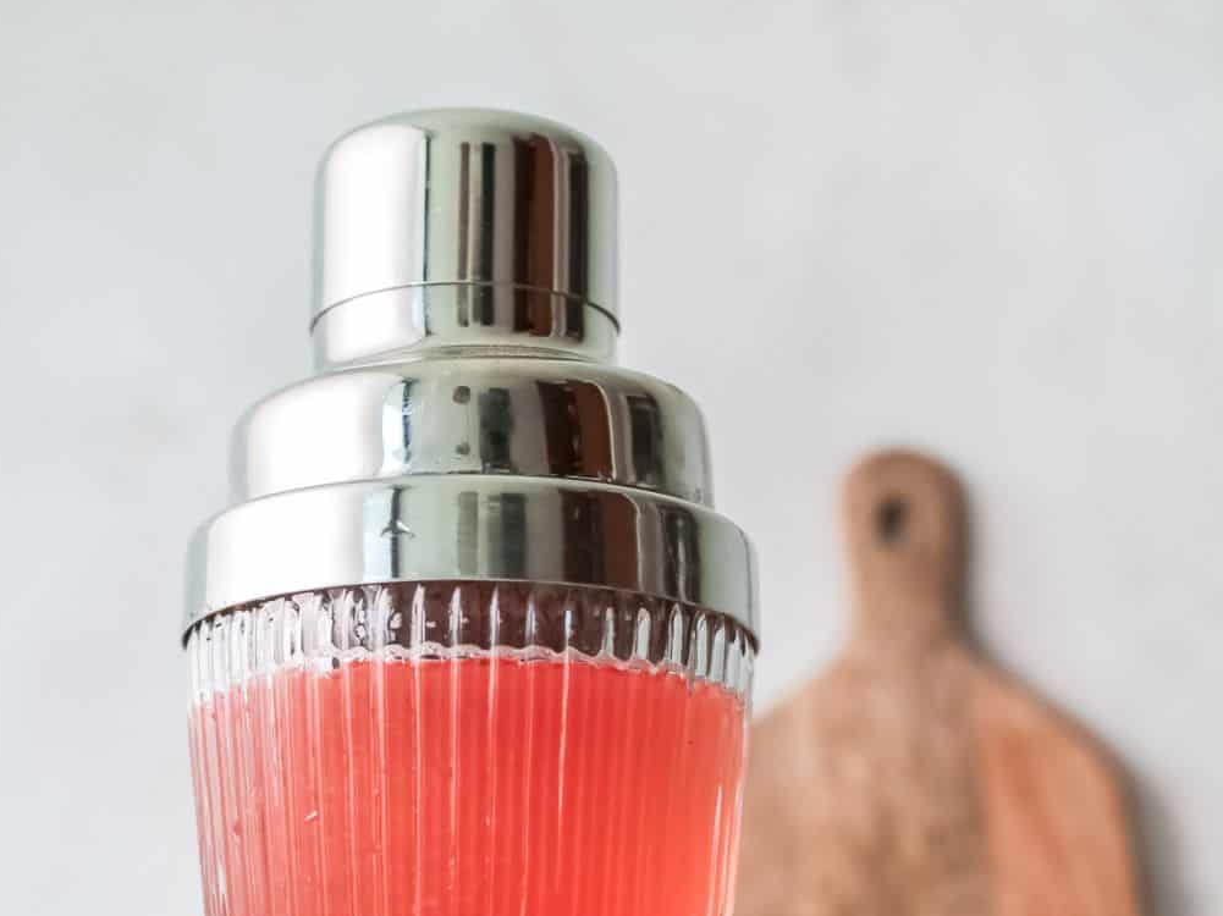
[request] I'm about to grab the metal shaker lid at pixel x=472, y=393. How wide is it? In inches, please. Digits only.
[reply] 2.9
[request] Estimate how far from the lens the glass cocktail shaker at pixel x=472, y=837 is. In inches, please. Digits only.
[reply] 17.9
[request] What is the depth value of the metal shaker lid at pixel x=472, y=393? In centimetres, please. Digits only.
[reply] 47.0
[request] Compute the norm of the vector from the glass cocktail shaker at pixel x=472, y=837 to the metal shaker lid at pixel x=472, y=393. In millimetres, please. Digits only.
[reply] 69
